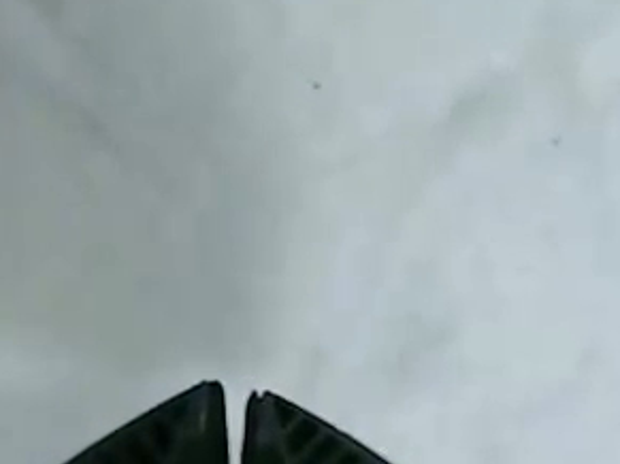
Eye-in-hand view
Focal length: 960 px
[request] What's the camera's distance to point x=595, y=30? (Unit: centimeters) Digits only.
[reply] 12.7
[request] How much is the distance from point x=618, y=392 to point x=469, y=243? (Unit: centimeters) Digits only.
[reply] 3.2
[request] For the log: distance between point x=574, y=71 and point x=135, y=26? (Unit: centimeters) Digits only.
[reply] 5.7
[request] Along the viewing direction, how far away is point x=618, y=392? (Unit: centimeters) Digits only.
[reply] 13.8
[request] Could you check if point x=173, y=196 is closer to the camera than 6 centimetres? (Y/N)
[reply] N.
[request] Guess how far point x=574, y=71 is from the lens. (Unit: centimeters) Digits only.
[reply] 12.7
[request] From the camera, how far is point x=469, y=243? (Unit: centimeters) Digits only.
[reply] 13.1
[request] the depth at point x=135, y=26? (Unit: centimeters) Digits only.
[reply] 12.1
